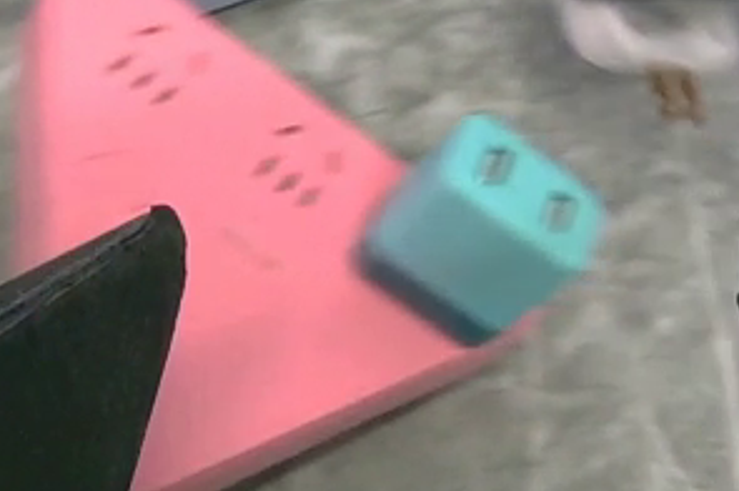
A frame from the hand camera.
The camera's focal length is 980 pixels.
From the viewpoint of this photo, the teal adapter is twenty-one centimetres away.
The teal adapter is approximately four centimetres in width.
